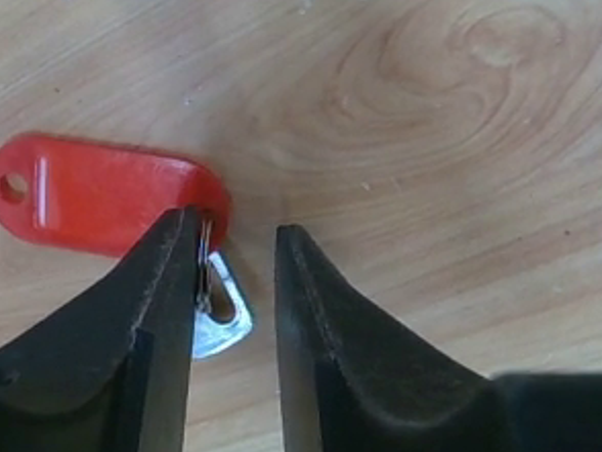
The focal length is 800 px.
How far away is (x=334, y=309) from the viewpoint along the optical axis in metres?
0.101

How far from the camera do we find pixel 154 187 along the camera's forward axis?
0.150 meters

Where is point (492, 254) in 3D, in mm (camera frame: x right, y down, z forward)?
(35, 5, 151)

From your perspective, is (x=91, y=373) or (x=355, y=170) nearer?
(x=91, y=373)

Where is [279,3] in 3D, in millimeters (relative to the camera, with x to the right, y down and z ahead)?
(-4, -38, 133)

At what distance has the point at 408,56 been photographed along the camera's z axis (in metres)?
0.135

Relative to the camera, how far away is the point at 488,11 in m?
0.130

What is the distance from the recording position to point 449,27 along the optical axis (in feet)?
0.434

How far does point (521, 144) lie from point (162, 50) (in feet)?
0.212

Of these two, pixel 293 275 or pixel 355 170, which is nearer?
pixel 293 275

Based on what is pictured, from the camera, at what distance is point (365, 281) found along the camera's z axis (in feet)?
0.513

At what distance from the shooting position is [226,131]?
0.477 feet

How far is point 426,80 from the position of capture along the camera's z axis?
0.137m

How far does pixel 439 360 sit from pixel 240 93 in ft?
0.231

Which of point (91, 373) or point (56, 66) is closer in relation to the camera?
point (91, 373)

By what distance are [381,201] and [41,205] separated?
6.6cm

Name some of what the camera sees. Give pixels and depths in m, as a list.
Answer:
- red-headed key (103, 201): 0.153 m

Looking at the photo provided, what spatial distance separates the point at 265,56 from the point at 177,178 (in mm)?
29
